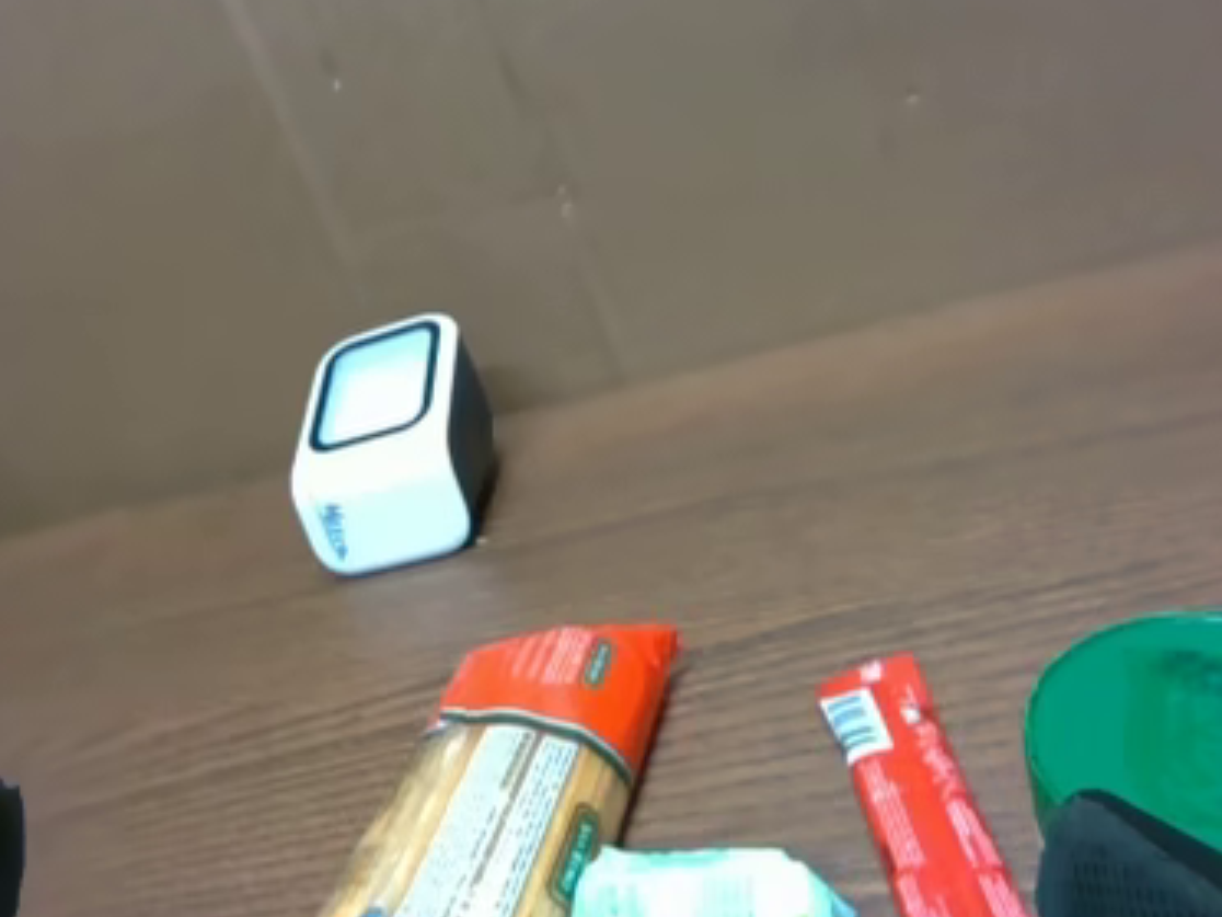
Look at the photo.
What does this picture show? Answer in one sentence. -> It shows several items on a brown tabletop, including a white box-like device, a packet of pasta, a slim red packet and a round green object.
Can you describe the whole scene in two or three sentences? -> A tilted view shows a brown wood-grain surface set against a plain grey-brown backdrop. A white and dark box-shaped object with a framed window stands near the backdrop, while a pasta packet with a red end, a pale green-and-white package, a narrow red packet and a round green object are closer to the camera. Dark parts, likely of the gripper, show at the lower left and right edges.
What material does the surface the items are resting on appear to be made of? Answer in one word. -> Wood
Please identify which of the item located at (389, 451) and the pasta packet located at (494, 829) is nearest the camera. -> The pasta packet.
